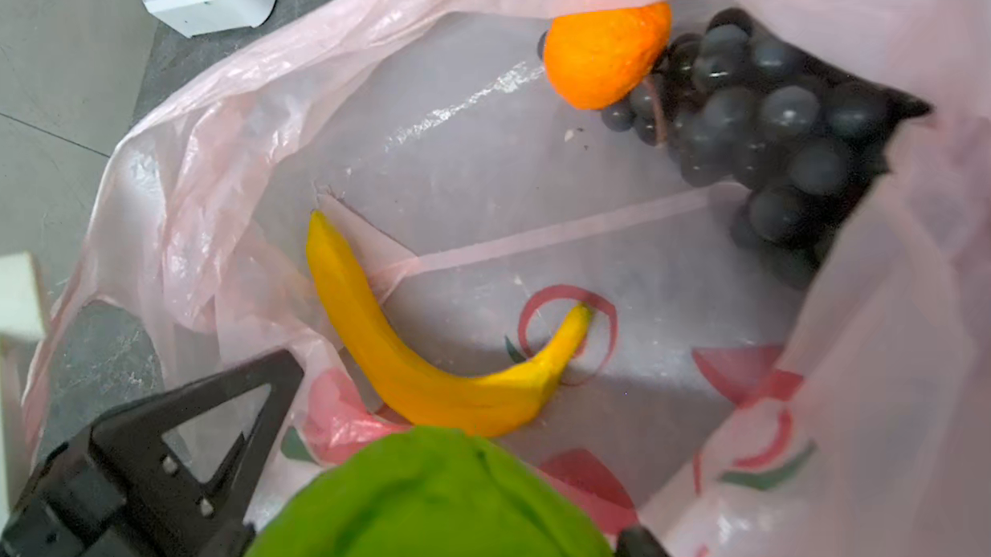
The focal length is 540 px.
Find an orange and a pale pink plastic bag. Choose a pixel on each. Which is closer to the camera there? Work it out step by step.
Orange: at (605, 49), depth ≈ 21.5 cm
Pale pink plastic bag: at (862, 473), depth ≈ 13.1 cm
Depths: 13.1 < 21.5
Answer: pale pink plastic bag
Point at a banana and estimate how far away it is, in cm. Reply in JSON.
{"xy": [487, 404], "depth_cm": 25.4}
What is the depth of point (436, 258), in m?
0.315
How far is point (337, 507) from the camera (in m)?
0.076
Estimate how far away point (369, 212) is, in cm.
35.2
